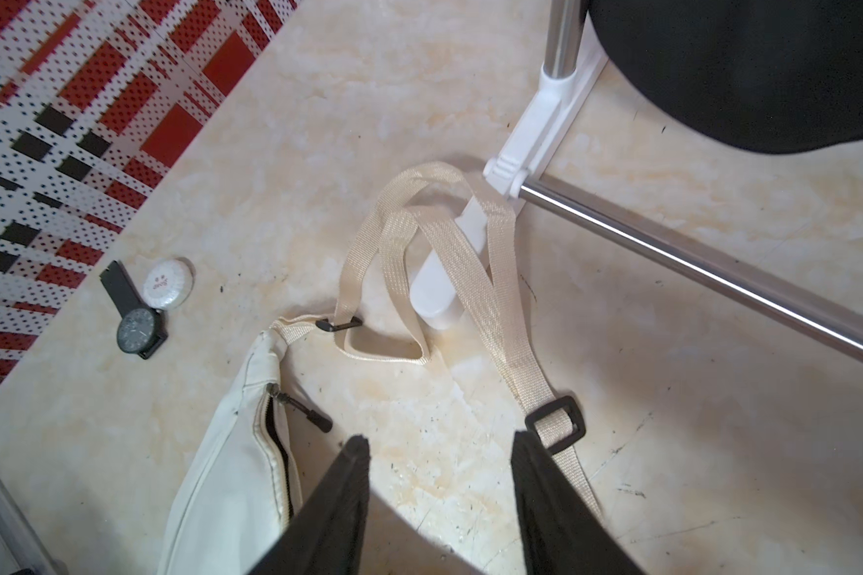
**Question:** What is the separation between the fingertips and the cream strap at [491, 301]?
A. 3.8 in
B. 6.0 in
**Answer:** B

**Question:** What lateral correction lines the TCP up with the black buckle at [324, 324]?
A. left 3.4 in
B. right 3.4 in
**Answer:** A

**Question:** does the gripper need to shift left to line up with the watch at [141, 334]
A. Yes
B. No
**Answer:** A

**Question:** With 2 in more along my pointing direction, would I still be short of the black buckle at [324, 324]?
A. No
B. Yes
**Answer:** B

**Question:** In the direction the gripper is pointing, how far off is the watch at [141, 334]?
A. 14.6 in
B. 3.6 in
C. 7.2 in
D. 29.5 in
**Answer:** C

